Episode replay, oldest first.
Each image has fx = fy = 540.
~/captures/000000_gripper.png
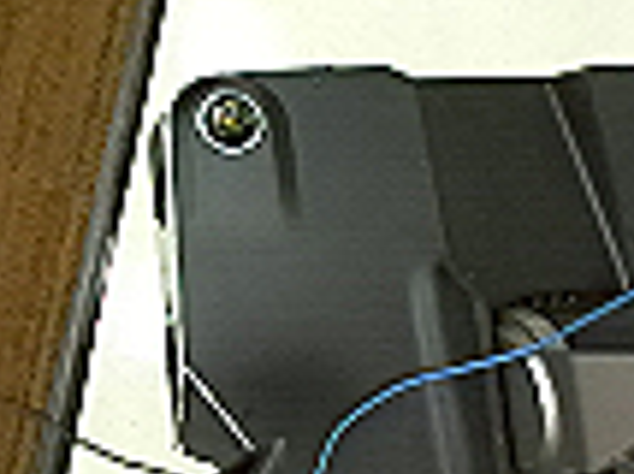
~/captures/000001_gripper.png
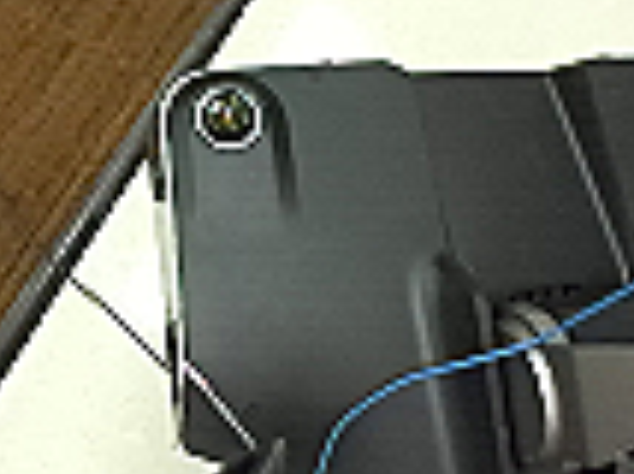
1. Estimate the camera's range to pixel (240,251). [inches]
approximately 16.6 inches
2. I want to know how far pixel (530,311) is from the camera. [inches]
approximately 14.7 inches
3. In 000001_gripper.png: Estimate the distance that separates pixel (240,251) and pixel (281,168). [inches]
approximately 3.0 inches
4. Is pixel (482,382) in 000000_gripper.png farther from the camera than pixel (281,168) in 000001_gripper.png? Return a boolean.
false
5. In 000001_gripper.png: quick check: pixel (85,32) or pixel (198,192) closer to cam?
pixel (198,192)
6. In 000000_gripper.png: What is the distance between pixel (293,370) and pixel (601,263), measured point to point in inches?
approximately 12.4 inches
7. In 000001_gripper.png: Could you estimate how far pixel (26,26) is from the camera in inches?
approximately 28.0 inches
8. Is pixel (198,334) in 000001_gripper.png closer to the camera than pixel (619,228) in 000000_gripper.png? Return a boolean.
true
